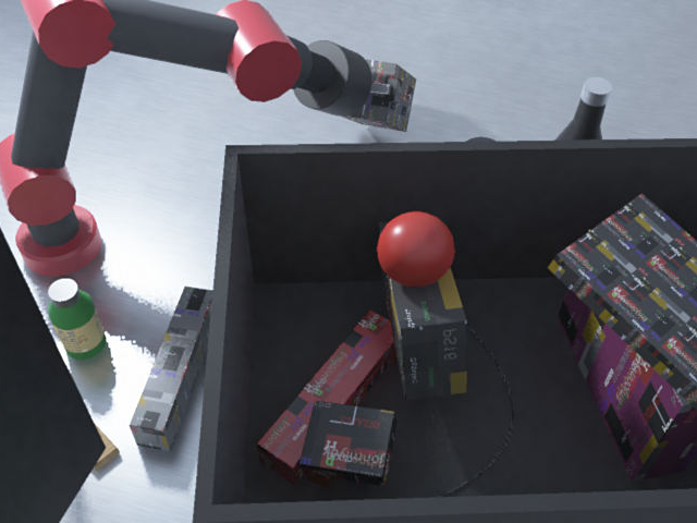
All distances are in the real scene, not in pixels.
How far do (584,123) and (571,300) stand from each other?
20.1 centimetres

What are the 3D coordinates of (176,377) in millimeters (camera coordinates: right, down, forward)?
(-183, 123, 856)

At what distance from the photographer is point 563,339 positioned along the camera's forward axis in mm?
944

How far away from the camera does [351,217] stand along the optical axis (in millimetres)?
904

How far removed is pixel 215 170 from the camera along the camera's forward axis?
44.16 inches

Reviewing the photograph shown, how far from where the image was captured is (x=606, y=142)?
0.84m

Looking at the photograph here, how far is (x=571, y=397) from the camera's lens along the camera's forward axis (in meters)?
0.90

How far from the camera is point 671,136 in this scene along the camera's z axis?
118.0 cm

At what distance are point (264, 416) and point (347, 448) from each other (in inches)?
5.27

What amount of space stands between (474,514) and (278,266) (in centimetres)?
45.6

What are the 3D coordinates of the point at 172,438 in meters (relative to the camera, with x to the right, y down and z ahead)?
(-0.186, 0.187, 0.850)

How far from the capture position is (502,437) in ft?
2.83

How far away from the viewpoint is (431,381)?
2.635ft

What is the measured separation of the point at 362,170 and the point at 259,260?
188 mm

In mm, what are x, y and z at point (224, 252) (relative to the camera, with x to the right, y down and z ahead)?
(-114, -9, 740)

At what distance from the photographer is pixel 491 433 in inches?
34.07

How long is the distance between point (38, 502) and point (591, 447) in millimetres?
551

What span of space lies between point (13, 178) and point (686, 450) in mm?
764
